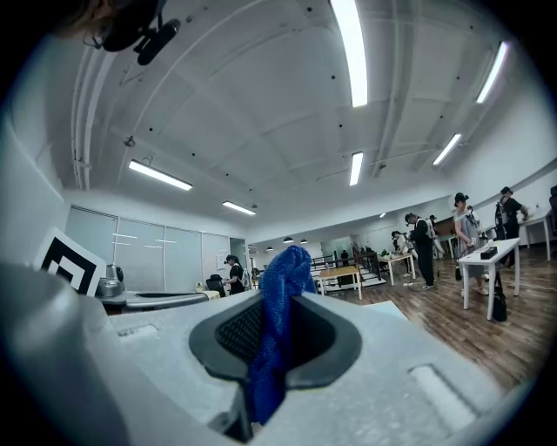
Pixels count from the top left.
how far away is the spot at (320, 203) from the camera in this shot
4.36 m
distance camera the spot at (273, 198)
5.04 m
Calculate the distance from the spot at (270, 123) to the spot at (273, 198).
3.10 m
How far is the spot at (265, 156) from where the picture was taken?
2.88 m
Find the depth of the spot at (171, 253).
2.53 m
Let me know the depth of the spot at (356, 122).
2.00 m
